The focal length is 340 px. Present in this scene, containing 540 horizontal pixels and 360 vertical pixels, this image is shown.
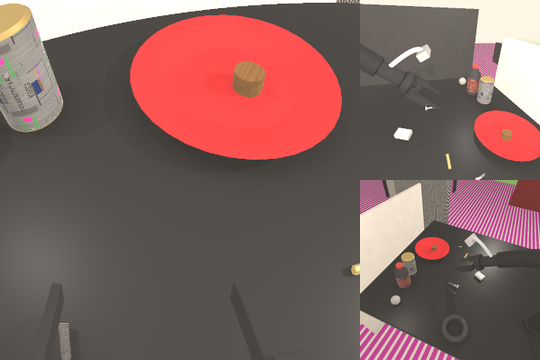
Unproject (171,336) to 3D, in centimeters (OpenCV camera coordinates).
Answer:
(-0.4, 11.3, 23.2)

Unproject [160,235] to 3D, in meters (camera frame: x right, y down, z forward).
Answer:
(-0.015, 0.044, 0.274)

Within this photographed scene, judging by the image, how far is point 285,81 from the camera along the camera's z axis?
1.200 feet

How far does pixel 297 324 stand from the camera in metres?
0.24

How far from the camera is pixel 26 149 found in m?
0.32

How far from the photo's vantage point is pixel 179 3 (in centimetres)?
54.7

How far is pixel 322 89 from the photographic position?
0.35m

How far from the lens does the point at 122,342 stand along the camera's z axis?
22.8cm

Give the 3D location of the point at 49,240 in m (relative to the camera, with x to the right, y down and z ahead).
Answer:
(-0.109, 0.051, 0.269)

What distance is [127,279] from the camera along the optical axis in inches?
10.00

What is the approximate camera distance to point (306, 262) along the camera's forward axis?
262 millimetres

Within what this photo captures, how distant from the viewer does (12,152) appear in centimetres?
31.7
